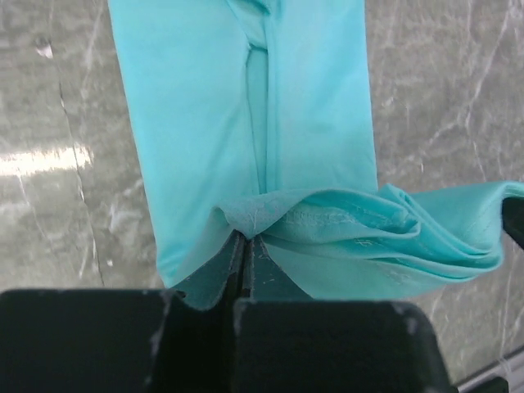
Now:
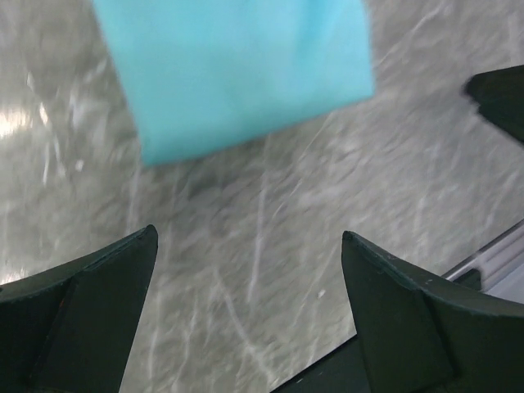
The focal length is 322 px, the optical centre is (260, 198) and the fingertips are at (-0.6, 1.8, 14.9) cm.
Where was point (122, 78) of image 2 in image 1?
[147, 199]
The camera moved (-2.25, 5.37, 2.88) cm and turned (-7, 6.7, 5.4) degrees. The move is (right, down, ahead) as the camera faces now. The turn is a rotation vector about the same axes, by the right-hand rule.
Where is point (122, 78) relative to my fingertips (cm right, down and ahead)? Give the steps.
Match in image 1: (147, 199)
Lens distortion: small
Corrected for the turn = (147, 199) rotated by (7, -6.7, -5.4) degrees = (101, 172)
Parallax in y = 172 − 78 = 94 px
Pixels from centre = 172 − 198 = -26 px
Depth = (focal length × move down − pixels from centre × move ahead) ÷ parallax = (322 × 5.37 − (-26) × 2.88) ÷ 94 = (1729.14 − (-74.88)) ÷ 94 = 1804.02 ÷ 94 = 19.2 cm
Right of the camera = (x − centre x) × depth ÷ focal length = (122 − 260) × 19.2 ÷ 322 = -8.2 cm
Down from the camera = (y − centre y) × depth ÷ focal length = (78 − 198) × 19.2 ÷ 322 = -7.2 cm
From the fingertips = (right, down, depth) − fingertips = (-8.2, -7.2, 19.2) − (-0.6, 1.8, 14.9) = (-7.6, -9.0, 4.3) cm
Between the fingers? no
